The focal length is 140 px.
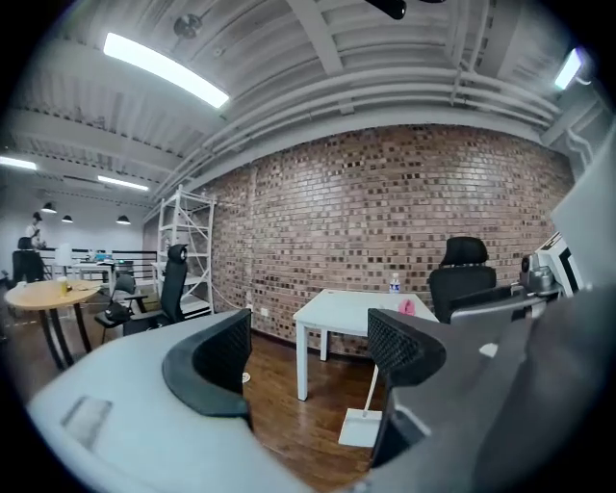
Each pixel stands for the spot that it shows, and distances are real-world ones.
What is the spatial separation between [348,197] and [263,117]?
53.58 inches

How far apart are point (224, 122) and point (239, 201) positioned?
1.141 m

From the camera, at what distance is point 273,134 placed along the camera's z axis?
63.43 inches

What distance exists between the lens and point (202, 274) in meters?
2.071

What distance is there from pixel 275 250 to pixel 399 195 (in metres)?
1.298

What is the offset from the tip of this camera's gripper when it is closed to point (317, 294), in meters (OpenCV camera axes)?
(0.065, 0.427, 1.217)

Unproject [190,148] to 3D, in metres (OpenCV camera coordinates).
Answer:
(-2.052, -1.633, 1.807)

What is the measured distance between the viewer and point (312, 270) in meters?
1.355

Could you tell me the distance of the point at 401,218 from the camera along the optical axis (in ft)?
3.493

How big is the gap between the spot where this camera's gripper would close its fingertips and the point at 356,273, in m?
1.175

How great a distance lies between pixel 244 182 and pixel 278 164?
55.7cm

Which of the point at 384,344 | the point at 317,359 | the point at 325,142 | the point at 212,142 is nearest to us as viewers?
the point at 384,344

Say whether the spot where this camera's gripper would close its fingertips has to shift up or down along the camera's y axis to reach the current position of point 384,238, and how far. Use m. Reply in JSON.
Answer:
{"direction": "up", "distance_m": 0.096}

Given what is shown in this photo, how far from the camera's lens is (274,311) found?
1507 millimetres

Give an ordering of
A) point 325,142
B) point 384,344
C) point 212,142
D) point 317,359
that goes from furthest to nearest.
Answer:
point 212,142, point 325,142, point 317,359, point 384,344

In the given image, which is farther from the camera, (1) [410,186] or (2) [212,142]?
(2) [212,142]

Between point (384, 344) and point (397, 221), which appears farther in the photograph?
point (397, 221)

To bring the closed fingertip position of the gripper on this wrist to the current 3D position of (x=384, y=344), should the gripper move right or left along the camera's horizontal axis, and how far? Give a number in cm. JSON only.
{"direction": "right", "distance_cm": 3.3}

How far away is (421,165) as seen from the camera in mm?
990

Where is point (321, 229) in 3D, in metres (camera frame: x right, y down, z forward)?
(0.116, -0.128, 1.333)

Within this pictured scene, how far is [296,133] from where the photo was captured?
147.7 cm

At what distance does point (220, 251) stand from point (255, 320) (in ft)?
3.527

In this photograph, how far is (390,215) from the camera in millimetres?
1104

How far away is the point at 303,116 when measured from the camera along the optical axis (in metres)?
1.195

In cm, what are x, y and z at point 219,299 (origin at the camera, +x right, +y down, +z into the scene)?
(-134.9, 85.4, 190.7)

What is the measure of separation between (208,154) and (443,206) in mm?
2850

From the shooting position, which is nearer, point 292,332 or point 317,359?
point 317,359
